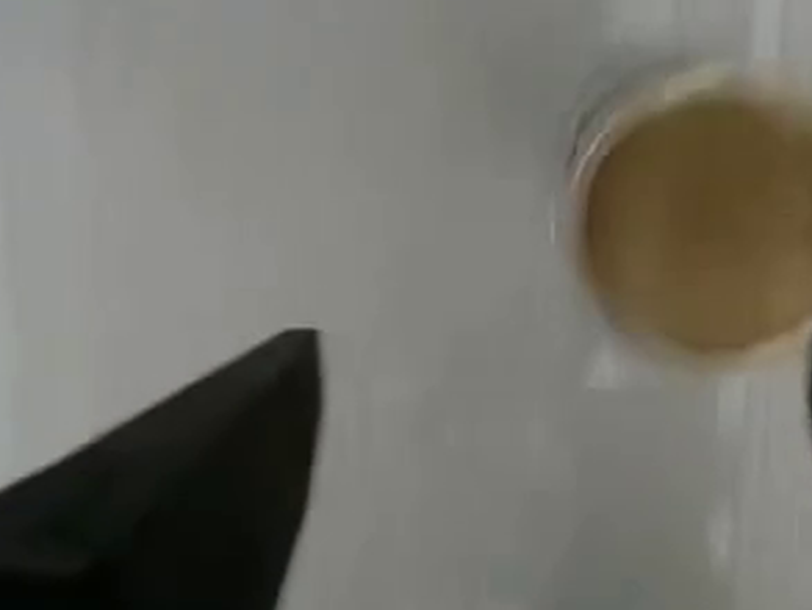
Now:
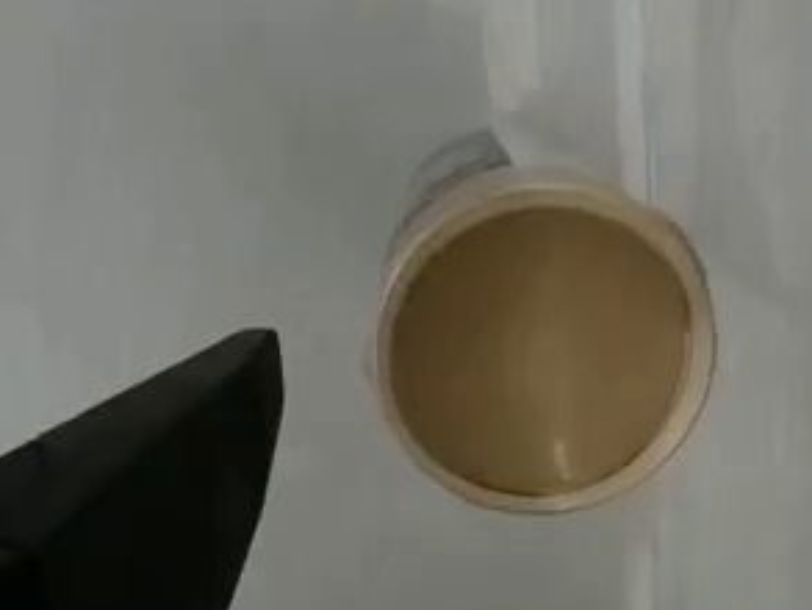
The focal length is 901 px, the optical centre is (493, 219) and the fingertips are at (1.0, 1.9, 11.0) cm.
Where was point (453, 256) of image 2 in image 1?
[643, 136]
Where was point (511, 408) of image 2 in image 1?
[674, 278]
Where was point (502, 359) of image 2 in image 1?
[674, 232]
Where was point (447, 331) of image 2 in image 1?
[628, 207]
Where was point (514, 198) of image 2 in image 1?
[701, 91]
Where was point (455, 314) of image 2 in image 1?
[639, 188]
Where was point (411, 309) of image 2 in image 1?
[602, 180]
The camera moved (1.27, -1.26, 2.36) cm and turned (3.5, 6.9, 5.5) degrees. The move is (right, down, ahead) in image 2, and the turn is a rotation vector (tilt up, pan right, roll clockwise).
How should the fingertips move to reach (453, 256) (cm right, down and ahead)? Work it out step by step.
Same point in image 1: (643, 136)
Lens distortion: small
With the camera's turn undone = (643, 136) rotated by (-3.5, -6.9, -5.5) degrees = (527, 183)
Parallax in x = 527 - 453 = 74 px
Pixels from centre = 527 - 493 = 34 px
Depth = (focal length · move right - pixels from centre · move ahead) / parallax = (901 · 1.27 - 34 · 2.36) / 74 = (1144.27 - 80.24) / 74 = 1064.03 / 74 = 14.4 cm
Right of the camera = (x - centre x) · depth / focal length = (453 - 493) · 14.4 / 901 = -0.6 cm
Down from the camera = (y - centre y) · depth / focal length = (256 - 219) · 14.4 / 901 = 0.6 cm
Offset = (right, down, depth) - fingertips = (-0.6, 0.6, 14.4) - (1.0, 1.9, 11.0) = (-1.6, -1.3, 3.4) cm
If I closed now, would that point be between the fingertips? no
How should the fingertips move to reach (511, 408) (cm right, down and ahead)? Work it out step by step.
Same point in image 1: (674, 278)
Lens distortion: small
With the camera's turn undone = (674, 278) rotated by (-3.5, -6.9, -5.5) degrees = (571, 320)
Parallax in y = 320 - 408 = -88 px
Pixels from centre = 320 - 219 = 101 px
Depth = (focal length · move down - pixels from centre · move ahead) / parallax = (901 · (-1.26) - 101 · 2.36) / (-88) = (-1135.26 - 238.36) / (-88) = -1373.62 / (-88) = 15.6 cm
Right of the camera = (x - centre x) · depth / focal length = (511 - 493) · 15.6 / 901 = 0.3 cm
Down from the camera = (y - centre y) · depth / focal length = (408 - 219) · 15.6 / 901 = 3.3 cm
Offset = (right, down, depth) - fingertips = (0.3, 3.3, 15.6) - (1.0, 1.9, 11.0) = (-0.7, 1.4, 4.6) cm
If I closed now, would that point be between the fingertips? no
